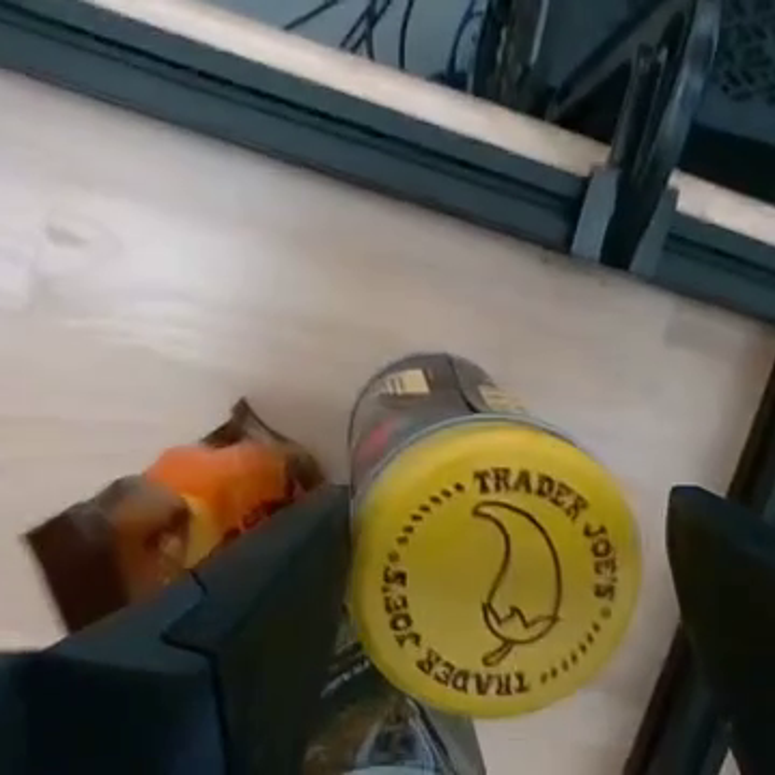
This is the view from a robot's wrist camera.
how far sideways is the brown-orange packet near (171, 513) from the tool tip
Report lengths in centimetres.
5.5 cm left
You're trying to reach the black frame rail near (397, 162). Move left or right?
Left
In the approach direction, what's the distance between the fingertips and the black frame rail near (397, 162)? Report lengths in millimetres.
Roughly 100 mm
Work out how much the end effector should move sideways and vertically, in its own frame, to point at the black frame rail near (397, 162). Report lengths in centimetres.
2.3 cm left, then 4.7 cm up
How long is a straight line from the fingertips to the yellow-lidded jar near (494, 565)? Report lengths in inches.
Roughly 0.4 in
